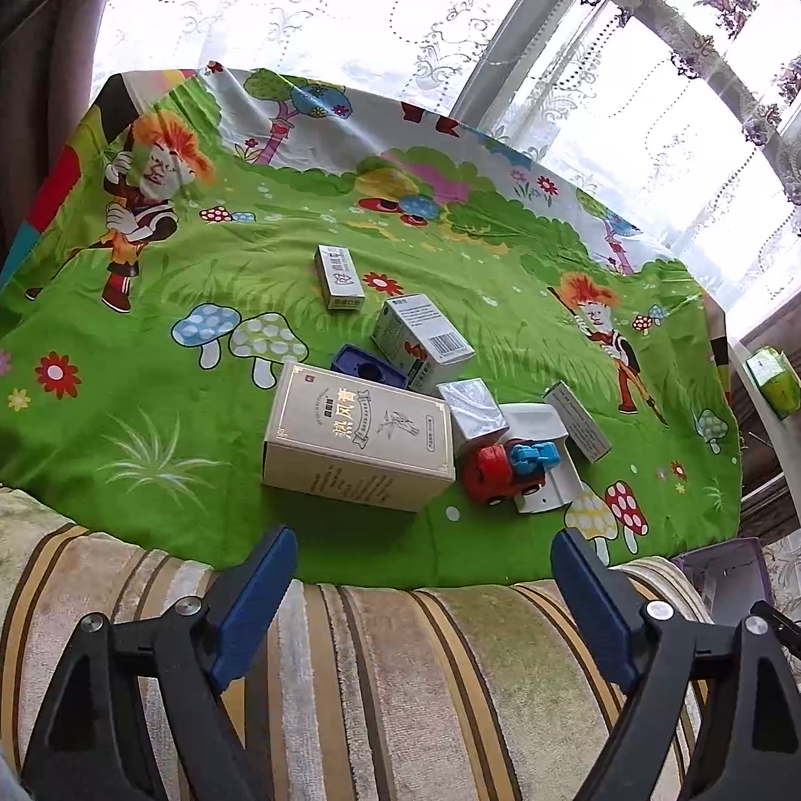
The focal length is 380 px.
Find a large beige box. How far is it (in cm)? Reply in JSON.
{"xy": [344, 437], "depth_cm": 17.8}
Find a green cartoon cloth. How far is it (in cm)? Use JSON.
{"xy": [115, 393], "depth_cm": 17.1}
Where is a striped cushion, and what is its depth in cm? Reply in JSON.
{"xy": [467, 691], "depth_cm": 11.8}
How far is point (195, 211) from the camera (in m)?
0.293
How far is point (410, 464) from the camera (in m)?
0.186
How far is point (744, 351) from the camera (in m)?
0.658
